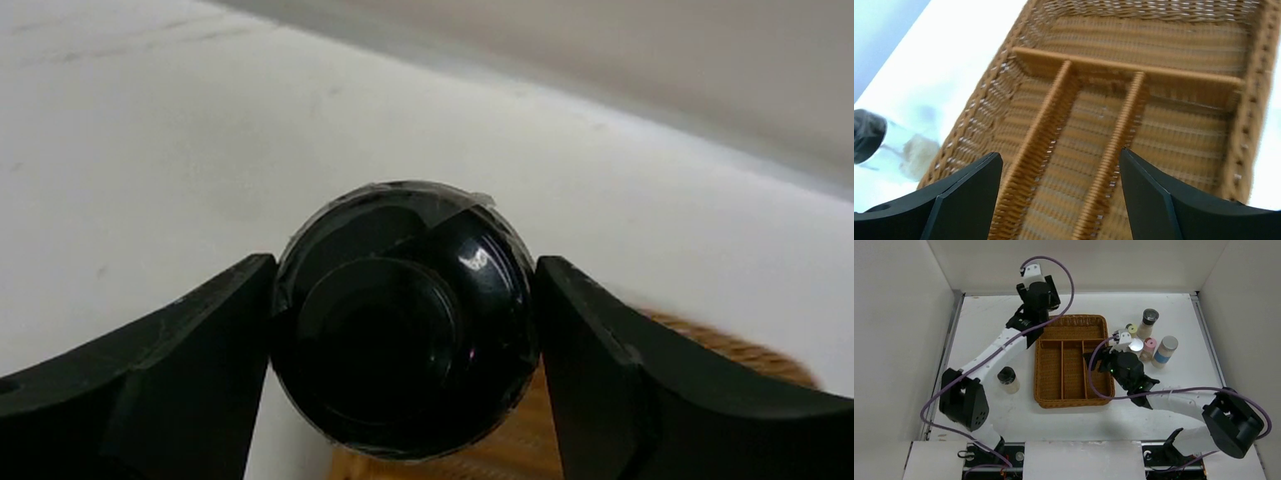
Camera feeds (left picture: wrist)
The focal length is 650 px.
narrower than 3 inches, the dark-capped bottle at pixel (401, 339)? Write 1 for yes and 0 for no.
1

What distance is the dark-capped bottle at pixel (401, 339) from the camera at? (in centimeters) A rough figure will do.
13 centimeters

